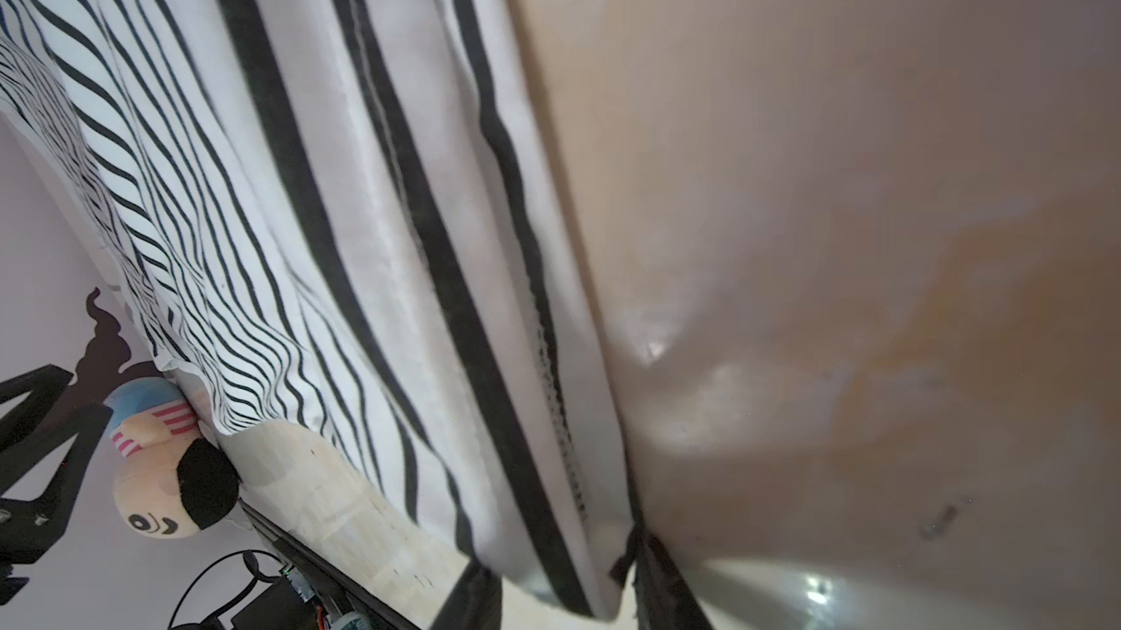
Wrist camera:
Operator: So to get the striped cloth at (271,104) to the small doll, are we moving it closer to the camera or farther from the camera?
Robot: farther
Operator: Up or down in the image: which way must the small doll move to reach the striped cloth at (271,104)?
Robot: up
